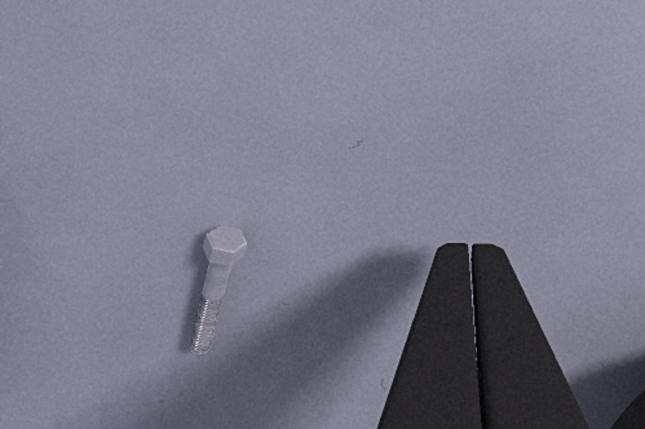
Quick one: fingertip distance to the bolt?
Answer: 4.3 cm
Do you need to move left to be aligned with the spot at (590, 412)? Write 1 for yes and 0 for no.
Answer: 0
Say whether the spot at (78, 204) is less than 4 cm from the pincer tips. Write 1 for yes and 0 for no.
Answer: 0
In a straight line, how far is the spot at (581, 138) from the fingertips?
Answer: 2.6 cm
How far forward along the tool axis does the spot at (590, 412) sit relative to the gripper's fingertips?
Answer: 1.1 cm
